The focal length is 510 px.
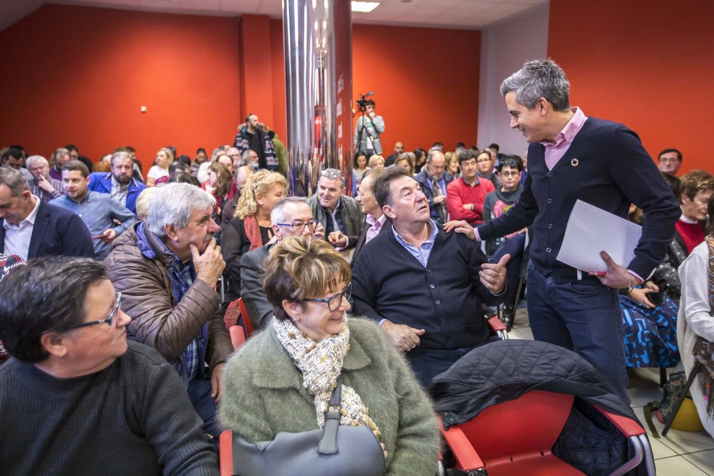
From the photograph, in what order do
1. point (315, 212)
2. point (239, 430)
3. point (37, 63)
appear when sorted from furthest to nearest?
1. point (37, 63)
2. point (315, 212)
3. point (239, 430)

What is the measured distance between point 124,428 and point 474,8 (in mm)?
10400

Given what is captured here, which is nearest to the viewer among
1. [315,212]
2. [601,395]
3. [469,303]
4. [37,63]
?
[601,395]

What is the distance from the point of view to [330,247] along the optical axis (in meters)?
1.53

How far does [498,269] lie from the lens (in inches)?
79.0

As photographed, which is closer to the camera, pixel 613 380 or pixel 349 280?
pixel 349 280

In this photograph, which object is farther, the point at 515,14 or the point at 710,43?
the point at 515,14

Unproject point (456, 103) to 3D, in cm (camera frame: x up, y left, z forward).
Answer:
(316, -234, 1212)

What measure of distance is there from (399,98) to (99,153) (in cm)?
645

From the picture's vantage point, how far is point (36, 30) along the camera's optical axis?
31.4 ft

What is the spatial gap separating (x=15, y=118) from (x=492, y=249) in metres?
9.80

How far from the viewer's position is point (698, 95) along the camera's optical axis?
5.95 m

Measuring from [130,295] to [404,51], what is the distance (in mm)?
10884

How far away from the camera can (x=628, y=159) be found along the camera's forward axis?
5.43 ft

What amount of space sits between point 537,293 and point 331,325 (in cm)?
92

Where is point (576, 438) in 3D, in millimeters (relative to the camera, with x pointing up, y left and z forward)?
(-651, -712, 1666)

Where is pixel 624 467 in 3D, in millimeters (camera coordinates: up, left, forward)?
(-686, -800, 1534)

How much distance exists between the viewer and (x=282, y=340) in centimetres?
141

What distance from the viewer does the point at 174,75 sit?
10.5 m

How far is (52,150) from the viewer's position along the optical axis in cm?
1010

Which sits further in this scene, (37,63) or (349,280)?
(37,63)

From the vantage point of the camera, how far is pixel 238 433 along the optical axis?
1310mm

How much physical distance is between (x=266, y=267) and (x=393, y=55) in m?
10.8
